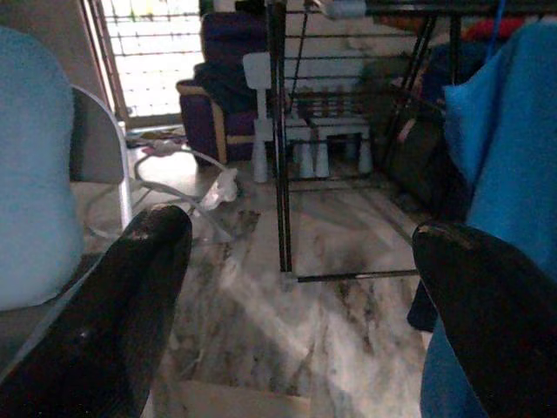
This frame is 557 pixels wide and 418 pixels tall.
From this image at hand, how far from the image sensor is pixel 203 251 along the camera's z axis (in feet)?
4.367

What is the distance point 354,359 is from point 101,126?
81.4 cm

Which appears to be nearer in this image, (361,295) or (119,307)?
(119,307)

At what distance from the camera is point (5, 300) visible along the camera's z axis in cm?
57.7

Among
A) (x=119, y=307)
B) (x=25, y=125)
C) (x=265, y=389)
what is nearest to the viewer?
(x=119, y=307)

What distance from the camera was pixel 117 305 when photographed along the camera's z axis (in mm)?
61

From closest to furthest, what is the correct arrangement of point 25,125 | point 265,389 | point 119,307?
point 119,307, point 25,125, point 265,389

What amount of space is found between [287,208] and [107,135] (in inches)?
23.47

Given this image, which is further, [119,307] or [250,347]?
[250,347]

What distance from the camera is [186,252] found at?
3.86 inches

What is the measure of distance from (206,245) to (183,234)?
1.308m

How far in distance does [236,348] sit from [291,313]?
202 millimetres

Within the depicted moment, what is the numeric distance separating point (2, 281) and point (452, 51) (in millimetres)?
1288

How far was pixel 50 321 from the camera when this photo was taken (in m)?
0.060

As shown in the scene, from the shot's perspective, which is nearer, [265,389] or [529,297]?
[529,297]

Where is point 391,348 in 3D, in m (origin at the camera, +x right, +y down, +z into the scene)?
(0.304, 0.394, 0.966)

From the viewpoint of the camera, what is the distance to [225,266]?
125.7 cm

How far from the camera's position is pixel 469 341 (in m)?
0.077

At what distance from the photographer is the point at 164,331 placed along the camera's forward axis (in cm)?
8.1

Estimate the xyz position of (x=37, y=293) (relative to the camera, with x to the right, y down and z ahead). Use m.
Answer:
(-0.412, 0.149, 0.594)

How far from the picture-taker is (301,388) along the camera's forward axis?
0.861m

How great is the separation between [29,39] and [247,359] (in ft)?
2.694

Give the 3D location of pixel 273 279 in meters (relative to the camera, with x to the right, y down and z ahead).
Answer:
(-0.025, 0.250, 1.202)
